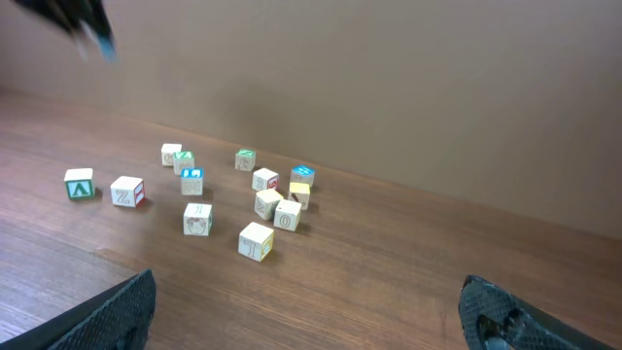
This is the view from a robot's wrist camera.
Set the gripper width for the small wooden cube @ column 197, row 214: how wide is it? (Unit: centimeters) A rough figure will do. Digits only. Answer: 3
Could you tell me the width of the cream oval-marked cube @ column 256, row 243? (Unit: centimeters) A rough figure will do. Digits only. Answer: 4
How distant is the small wooden cube @ column 197, row 214 from the cream oval-marked cube @ column 256, row 243? (Unit: centimeters) A rough figure will do. Digits only. Answer: 9
